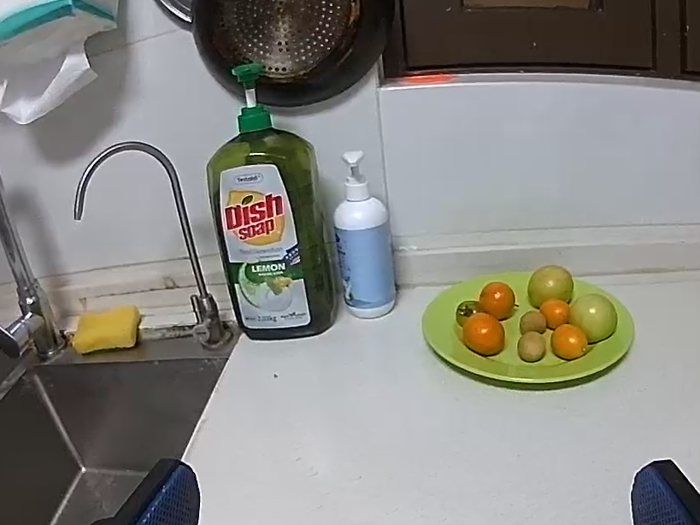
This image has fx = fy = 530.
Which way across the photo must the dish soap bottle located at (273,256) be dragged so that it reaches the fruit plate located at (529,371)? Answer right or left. right
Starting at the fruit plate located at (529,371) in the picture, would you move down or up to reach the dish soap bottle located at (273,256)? up
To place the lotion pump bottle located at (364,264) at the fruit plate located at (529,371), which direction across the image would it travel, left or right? right
